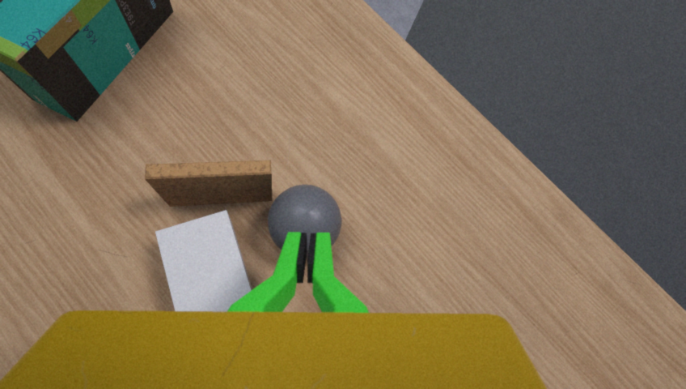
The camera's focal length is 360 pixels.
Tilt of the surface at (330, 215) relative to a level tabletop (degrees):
37°
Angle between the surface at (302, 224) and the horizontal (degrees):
22°
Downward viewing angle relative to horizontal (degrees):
68°
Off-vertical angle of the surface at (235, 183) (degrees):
0°
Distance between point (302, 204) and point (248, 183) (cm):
3 cm
